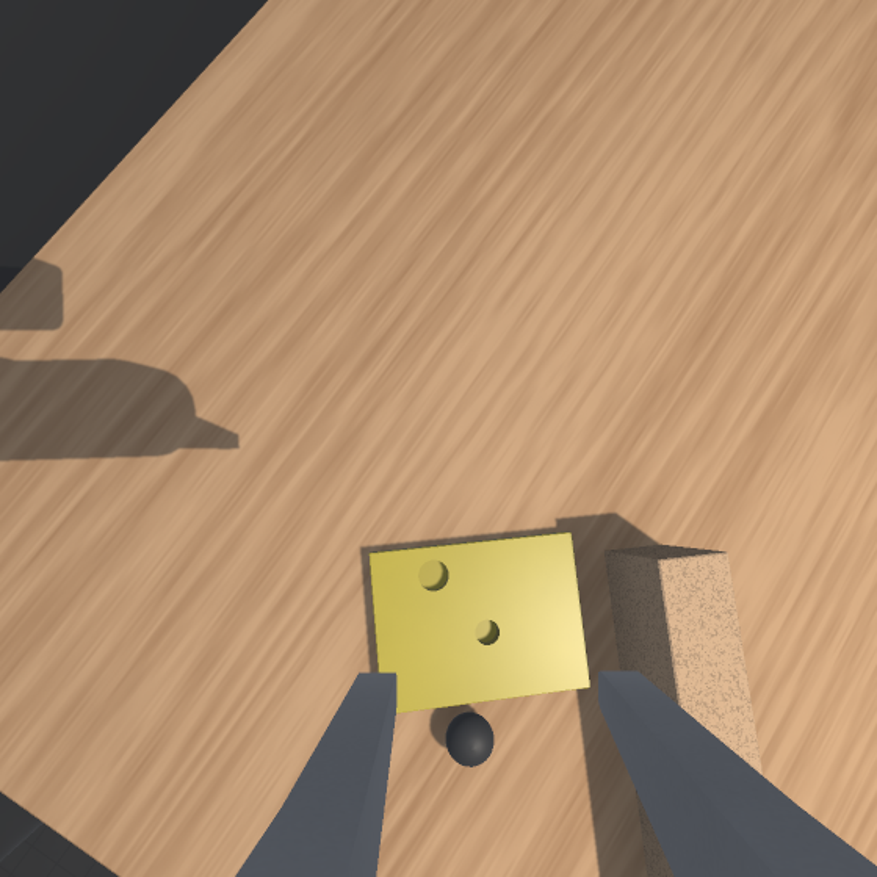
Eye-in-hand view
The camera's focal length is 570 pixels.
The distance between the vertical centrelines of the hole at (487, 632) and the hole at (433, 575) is 4.5 centimeters.
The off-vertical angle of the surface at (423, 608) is 90 deg.
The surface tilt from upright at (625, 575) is 0 deg.
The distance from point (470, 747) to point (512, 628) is 6.6 centimeters.
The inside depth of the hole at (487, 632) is 0.8 centimeters.
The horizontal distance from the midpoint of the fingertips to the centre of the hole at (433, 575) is 0.8 centimeters.
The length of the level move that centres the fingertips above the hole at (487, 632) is 5.2 centimeters.
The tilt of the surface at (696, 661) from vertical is 90 deg.
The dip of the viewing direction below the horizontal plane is 81 deg.
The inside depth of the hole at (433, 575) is 0.7 centimeters.
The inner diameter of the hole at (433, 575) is 1.8 centimeters.
